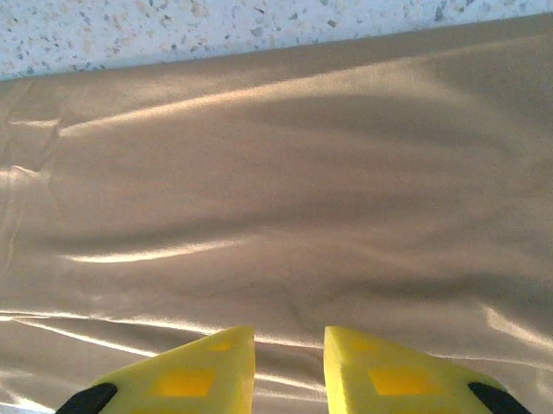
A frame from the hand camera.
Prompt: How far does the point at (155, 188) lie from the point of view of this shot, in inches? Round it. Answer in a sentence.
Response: The distance from the camera to the point at (155, 188) is 7 in.

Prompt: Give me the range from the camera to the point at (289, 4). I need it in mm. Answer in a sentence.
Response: From the lens, the point at (289, 4) is about 130 mm away.

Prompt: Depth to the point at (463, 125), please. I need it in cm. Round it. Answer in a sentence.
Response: The point at (463, 125) is at a depth of 13 cm.

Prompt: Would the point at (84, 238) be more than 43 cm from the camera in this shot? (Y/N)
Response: N

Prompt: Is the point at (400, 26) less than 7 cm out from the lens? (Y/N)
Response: N

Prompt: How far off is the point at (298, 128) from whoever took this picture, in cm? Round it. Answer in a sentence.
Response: From the viewpoint of this photo, the point at (298, 128) is 14 cm away.

